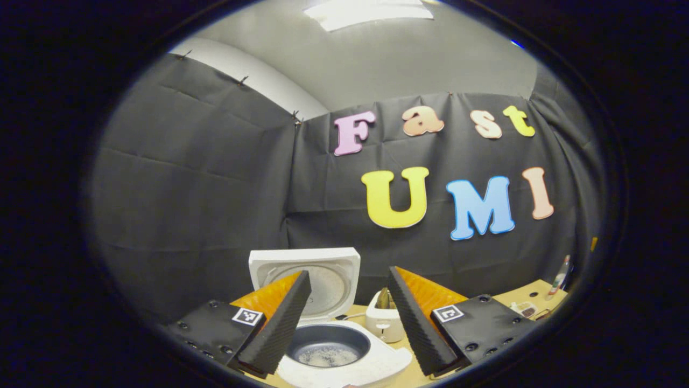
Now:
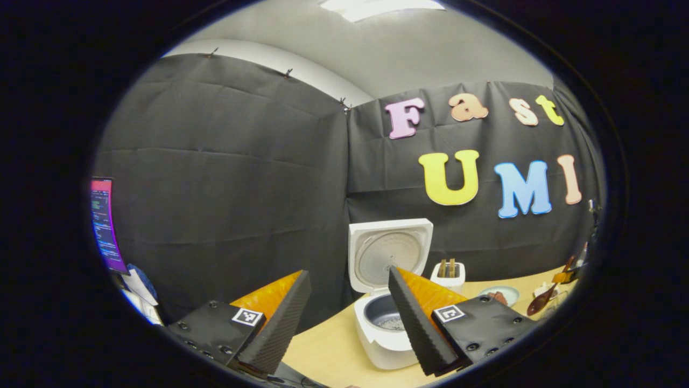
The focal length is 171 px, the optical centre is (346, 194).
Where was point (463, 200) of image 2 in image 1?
[409, 223]
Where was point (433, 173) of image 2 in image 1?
[376, 193]
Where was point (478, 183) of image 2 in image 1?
[426, 203]
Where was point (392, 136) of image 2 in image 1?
[337, 152]
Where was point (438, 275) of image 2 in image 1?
[376, 305]
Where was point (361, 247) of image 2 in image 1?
[266, 278]
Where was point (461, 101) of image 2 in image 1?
[415, 114]
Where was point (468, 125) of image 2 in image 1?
[419, 140]
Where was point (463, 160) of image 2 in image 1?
[411, 178]
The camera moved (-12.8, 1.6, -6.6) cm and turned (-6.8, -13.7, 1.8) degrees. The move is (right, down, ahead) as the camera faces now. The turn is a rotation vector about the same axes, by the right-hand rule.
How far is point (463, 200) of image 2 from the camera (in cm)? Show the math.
Match in image 1: (409, 223)
Lens distortion: too large to triangulate
Depth: about 71.8 cm
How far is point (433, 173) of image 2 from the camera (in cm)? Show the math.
Match in image 1: (376, 193)
Lens distortion: too large to triangulate
Depth: about 83.0 cm
